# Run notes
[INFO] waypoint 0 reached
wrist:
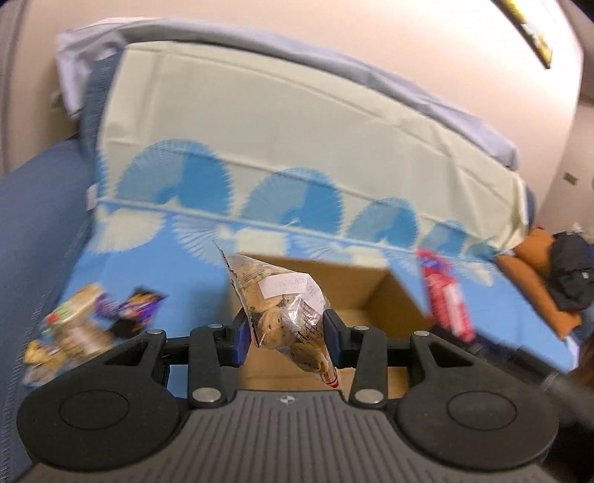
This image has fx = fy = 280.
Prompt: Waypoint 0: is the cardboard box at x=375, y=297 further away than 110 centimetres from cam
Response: nope

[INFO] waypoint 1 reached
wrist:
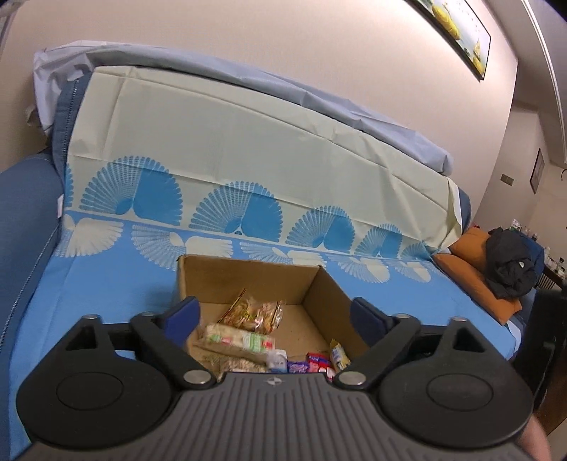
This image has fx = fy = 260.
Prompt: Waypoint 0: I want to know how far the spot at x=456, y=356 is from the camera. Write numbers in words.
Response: seven centimetres

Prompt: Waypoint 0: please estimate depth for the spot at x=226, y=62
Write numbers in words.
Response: fifty centimetres

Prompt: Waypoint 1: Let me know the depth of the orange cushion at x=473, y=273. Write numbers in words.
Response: one hundred one centimetres

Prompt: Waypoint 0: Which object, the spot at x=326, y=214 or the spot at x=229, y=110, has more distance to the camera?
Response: the spot at x=326, y=214

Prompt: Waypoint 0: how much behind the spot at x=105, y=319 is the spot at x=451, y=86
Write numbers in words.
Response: forty-four centimetres

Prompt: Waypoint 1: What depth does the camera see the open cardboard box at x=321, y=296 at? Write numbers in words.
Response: fifty-one centimetres

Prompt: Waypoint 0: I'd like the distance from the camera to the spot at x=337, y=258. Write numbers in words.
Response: sixty-nine centimetres

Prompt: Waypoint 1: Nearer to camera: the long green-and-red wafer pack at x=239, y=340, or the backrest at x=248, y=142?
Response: the long green-and-red wafer pack

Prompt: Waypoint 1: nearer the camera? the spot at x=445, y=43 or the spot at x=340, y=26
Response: the spot at x=340, y=26

